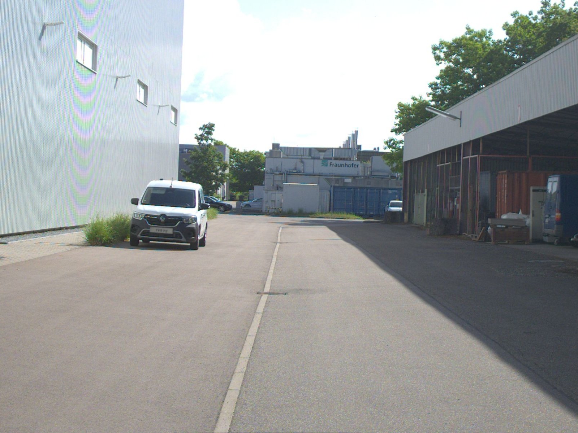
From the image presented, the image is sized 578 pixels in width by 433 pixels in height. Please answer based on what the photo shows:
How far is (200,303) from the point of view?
17.3 metres

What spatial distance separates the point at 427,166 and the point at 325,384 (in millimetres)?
63951

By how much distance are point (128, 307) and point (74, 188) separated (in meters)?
23.7

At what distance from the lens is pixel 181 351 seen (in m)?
11.8

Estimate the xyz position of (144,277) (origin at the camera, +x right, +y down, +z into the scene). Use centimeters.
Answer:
(-254, 106, 2172)

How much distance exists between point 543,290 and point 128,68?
3205 centimetres

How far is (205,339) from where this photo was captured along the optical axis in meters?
13.0

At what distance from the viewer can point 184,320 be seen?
48.9 ft

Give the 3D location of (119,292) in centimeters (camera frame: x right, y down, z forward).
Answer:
(-249, 111, 1815)

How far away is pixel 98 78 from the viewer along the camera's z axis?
42670 mm

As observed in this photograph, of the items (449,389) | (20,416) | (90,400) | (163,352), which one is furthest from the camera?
(163,352)

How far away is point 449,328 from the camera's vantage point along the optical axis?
47.6 feet

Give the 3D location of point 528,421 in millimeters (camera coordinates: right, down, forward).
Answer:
(1659, 1412, 8606)

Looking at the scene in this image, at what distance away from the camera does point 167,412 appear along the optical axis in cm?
854

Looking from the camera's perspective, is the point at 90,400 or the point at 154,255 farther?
the point at 154,255

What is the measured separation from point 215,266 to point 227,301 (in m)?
8.03

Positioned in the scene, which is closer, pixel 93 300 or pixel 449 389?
pixel 449 389

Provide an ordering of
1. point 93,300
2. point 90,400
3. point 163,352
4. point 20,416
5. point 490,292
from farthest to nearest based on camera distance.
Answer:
point 490,292 → point 93,300 → point 163,352 → point 90,400 → point 20,416

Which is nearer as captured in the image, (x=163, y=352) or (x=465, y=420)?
(x=465, y=420)

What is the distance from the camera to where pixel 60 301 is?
1620 cm

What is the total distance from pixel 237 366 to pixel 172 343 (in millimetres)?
1437

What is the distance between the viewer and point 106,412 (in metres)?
8.51

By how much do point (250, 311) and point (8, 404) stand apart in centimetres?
834
